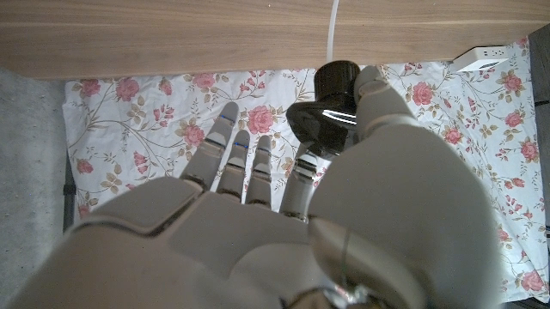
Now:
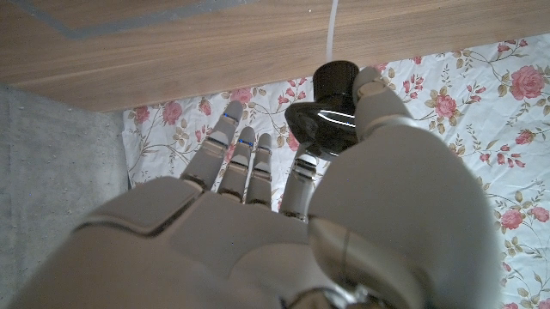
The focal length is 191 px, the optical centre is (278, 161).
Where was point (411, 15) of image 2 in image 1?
[344, 27]
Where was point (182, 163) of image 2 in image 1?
[137, 141]
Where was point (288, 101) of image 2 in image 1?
[249, 89]
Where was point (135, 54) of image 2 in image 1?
[96, 14]
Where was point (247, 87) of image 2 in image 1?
[210, 73]
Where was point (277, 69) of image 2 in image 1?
[239, 57]
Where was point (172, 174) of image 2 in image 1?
[124, 153]
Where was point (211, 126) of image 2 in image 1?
[171, 106]
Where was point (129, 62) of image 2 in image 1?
[87, 22]
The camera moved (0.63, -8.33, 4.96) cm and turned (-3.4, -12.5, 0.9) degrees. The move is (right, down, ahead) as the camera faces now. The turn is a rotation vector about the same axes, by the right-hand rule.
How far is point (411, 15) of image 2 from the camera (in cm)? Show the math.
Match in image 1: (344, 27)
Lens distortion: small, but non-square pixels can throw off triangulation
Depth by eye: about 35.2 cm
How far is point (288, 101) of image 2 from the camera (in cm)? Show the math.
Match in image 1: (249, 89)
Lens distortion: small, but non-square pixels can throw off triangulation
Depth by eye: about 52.5 cm
